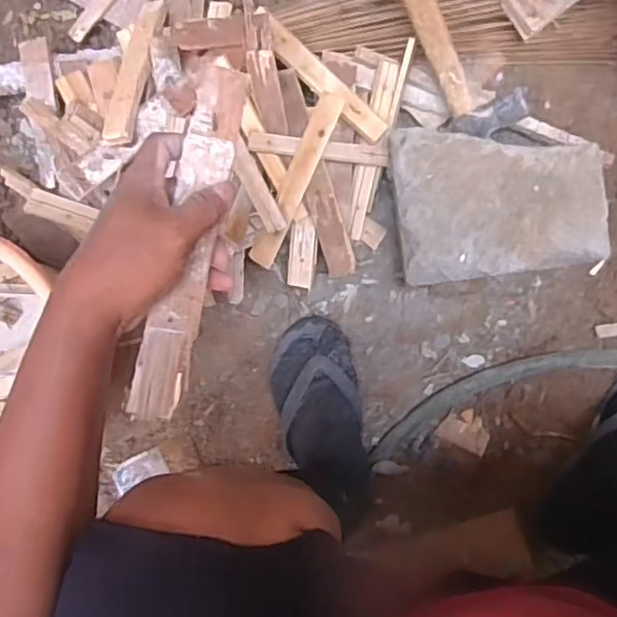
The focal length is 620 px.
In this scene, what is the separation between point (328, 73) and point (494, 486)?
0.54 metres

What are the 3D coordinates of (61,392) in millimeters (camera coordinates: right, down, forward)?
(-138, 47, 345)

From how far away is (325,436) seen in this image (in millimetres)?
711

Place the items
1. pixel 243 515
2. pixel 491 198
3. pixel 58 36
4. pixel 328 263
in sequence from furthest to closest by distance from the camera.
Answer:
pixel 58 36
pixel 328 263
pixel 491 198
pixel 243 515

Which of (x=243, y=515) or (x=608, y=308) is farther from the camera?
(x=608, y=308)

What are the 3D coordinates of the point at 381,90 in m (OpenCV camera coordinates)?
(0.083, -0.246, 0.699)

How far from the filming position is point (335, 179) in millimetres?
699

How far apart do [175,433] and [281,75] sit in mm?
457

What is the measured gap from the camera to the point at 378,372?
30.45 inches

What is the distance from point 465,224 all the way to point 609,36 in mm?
306

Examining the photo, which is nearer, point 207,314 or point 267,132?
point 267,132

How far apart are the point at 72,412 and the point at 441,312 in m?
0.51

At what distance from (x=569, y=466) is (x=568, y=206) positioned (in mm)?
331

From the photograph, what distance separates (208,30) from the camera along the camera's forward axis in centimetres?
63.4

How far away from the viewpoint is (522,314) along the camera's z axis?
0.77 meters

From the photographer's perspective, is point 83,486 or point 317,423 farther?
point 317,423

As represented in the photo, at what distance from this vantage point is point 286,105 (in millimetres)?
684

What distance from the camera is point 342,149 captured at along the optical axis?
0.69 meters

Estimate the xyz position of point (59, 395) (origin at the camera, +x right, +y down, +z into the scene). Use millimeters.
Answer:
(-139, 48, 345)

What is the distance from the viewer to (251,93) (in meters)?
0.65

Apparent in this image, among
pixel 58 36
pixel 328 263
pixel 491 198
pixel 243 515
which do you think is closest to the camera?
pixel 243 515

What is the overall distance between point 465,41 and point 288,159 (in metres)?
0.26

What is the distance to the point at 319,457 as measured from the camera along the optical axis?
2.338 ft
